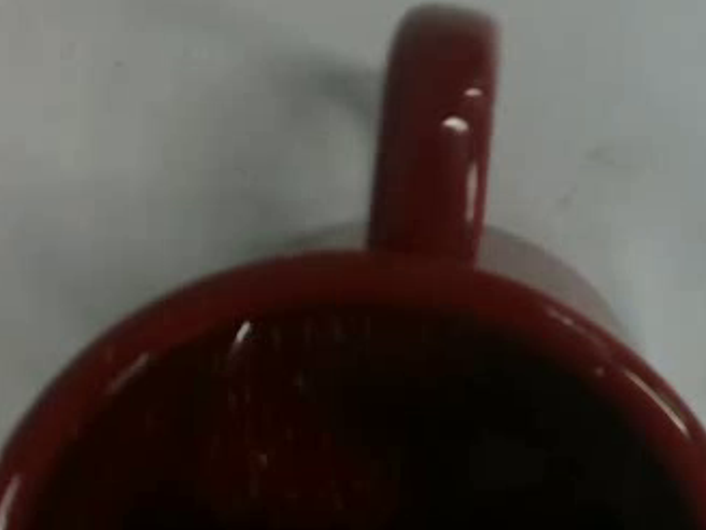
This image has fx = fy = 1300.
How far is the spot at pixel (599, 279) from me, looking through this camera?
[a] 0.152 m [b] 0.098 m [c] 0.236 m
-> c
Give me the range from the camera to the spot at pixel (13, 300).
[a] 0.524 m [b] 0.252 m
-> b
How far would I have to move to get from the spot at pixel (493, 177) to the spot at pixel (13, 300) in a straight line?
[a] 0.870 m [b] 0.196 m [c] 0.093 m [d] 0.412 m
-> c
how far away is the spot at pixel (674, 279) from the camera in this shot
[a] 0.234 m [b] 0.487 m
-> a
What's the camera's distance to the spot at pixel (369, 149)?
[a] 0.564 m [b] 0.367 m [c] 0.865 m [d] 0.239 m
-> d
Range to the spot at pixel (57, 54)?
[a] 0.243 m [b] 0.157 m [c] 0.101 m
-> a
From where this photo was taken, how far away is the spot at pixel (493, 177)?
[a] 0.236 m [b] 0.136 m
-> a
